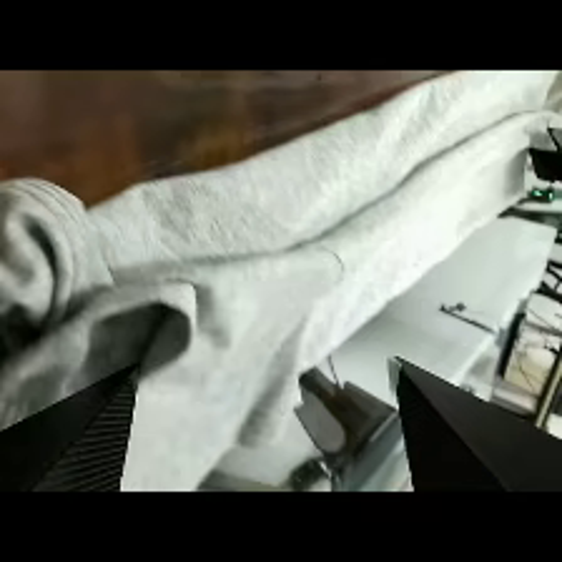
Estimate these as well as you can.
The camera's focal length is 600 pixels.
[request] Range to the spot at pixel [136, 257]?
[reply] 228 mm
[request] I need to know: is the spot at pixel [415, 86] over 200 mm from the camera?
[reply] Yes
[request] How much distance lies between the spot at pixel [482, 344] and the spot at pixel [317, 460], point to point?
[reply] 521 mm
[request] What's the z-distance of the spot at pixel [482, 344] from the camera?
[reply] 919 mm
